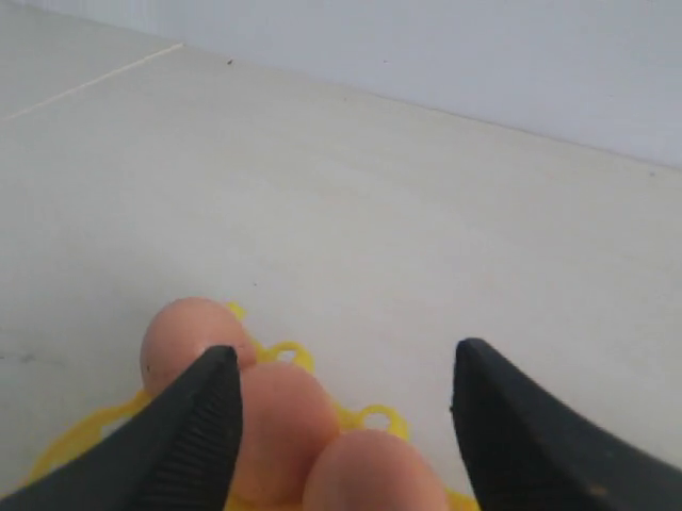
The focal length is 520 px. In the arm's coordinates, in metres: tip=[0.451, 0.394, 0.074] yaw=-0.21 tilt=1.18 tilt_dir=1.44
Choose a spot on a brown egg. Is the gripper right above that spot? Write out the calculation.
Brown egg: pixel (190, 325)
Spot straight below the gripper: (366, 458)
Error right in the image ≈ -0.064 m
Error up in the image ≈ 0.057 m
Image right, in the arm's axes = (cos(yaw), sin(yaw)) = (cos(-0.21), sin(-0.21)) = (0.978, -0.208)
Image up, in the arm's axes = (-sin(yaw), cos(yaw)) = (0.208, 0.978)
Move = error right × image right + error up × image up = -0.064 × (0.978, -0.208) + 0.057 × (0.208, 0.978) = (-0.051, 0.069) m
Target = tip + move = (0.451, 0.394) + (-0.051, 0.069) = (0.400, 0.463) m
Distance to move = √((-0.051)² + 0.069²) = 0.086 m
Lined up (within 0.02 m)? 0.086 ≥ 0.02, so no
